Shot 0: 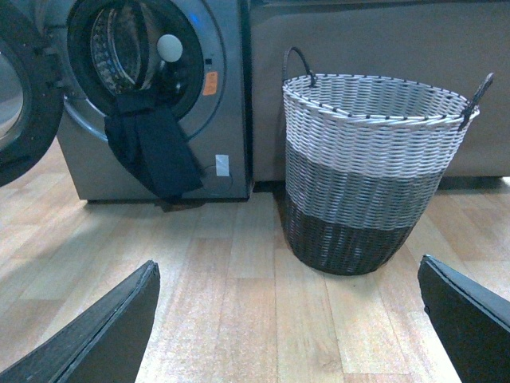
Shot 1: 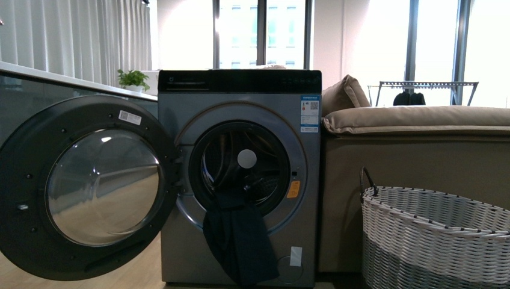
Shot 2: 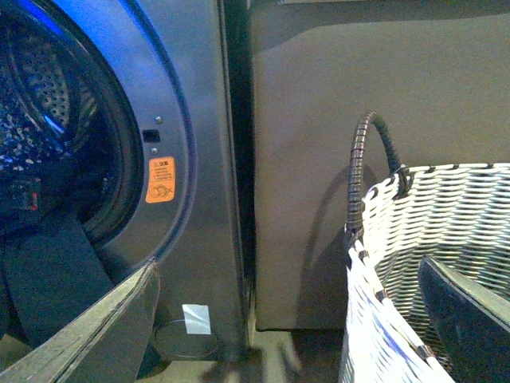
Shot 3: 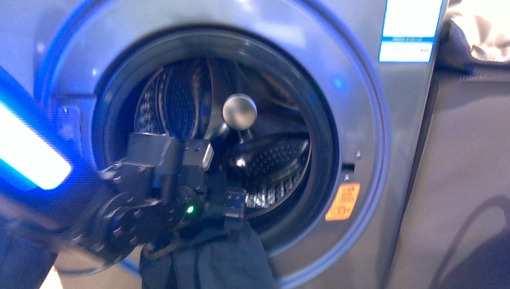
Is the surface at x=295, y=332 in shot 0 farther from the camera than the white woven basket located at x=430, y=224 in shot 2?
yes

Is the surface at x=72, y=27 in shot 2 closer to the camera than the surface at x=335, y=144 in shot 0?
yes

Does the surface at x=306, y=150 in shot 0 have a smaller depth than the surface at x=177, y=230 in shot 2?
no

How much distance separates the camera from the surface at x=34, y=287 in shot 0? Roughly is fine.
82 cm

